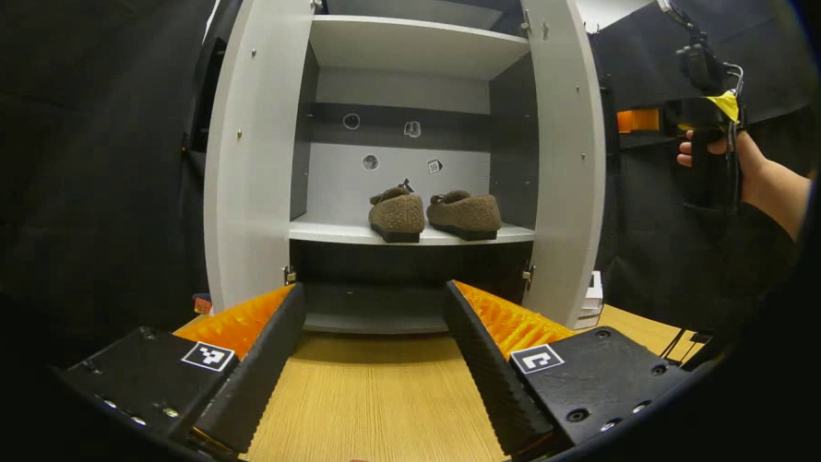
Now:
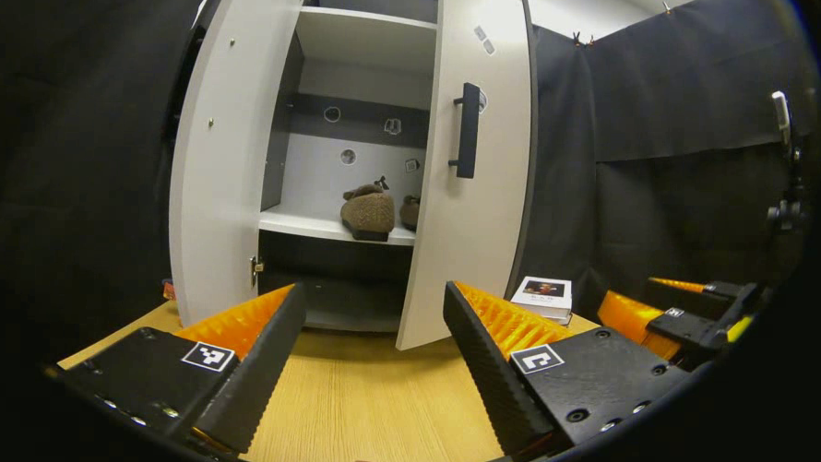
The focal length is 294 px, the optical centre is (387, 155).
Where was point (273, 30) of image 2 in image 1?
[289, 40]
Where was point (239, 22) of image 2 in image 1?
[257, 32]
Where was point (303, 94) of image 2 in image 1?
[320, 103]
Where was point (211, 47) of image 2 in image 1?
[234, 58]
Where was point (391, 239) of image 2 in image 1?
[422, 240]
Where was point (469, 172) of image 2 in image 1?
moved
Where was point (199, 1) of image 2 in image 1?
[207, 17]
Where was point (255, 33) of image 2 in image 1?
[273, 44]
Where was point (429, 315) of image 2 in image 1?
hidden
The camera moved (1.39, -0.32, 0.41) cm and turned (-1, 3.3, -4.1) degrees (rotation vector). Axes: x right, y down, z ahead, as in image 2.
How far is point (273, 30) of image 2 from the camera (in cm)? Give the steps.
Match in image 1: (289, 40)
Lens distortion: too large to triangulate
Depth by eye: about 37.8 cm
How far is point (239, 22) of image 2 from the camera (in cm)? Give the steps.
Match in image 1: (257, 32)
Lens distortion: too large to triangulate
Depth by eye: about 25.3 cm
